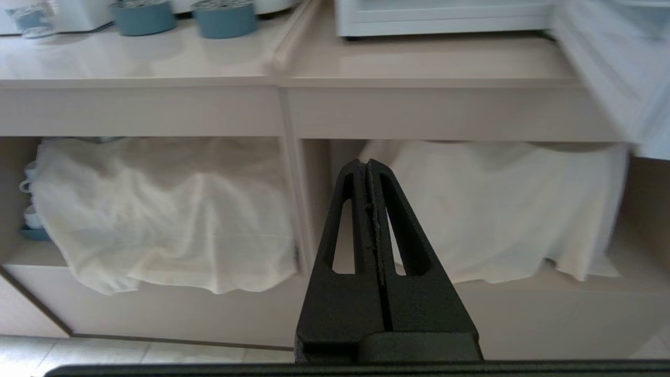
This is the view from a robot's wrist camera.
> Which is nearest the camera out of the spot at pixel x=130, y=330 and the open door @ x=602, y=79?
Looks like the open door @ x=602, y=79.
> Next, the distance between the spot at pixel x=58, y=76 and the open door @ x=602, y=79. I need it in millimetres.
~724 millimetres
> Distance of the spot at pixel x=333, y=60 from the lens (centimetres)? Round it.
It's about 52 centimetres away.
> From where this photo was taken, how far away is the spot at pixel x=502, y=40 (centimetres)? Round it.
56 centimetres or so.
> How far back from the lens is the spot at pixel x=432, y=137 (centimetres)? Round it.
53 centimetres.
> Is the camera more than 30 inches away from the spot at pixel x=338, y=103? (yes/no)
no
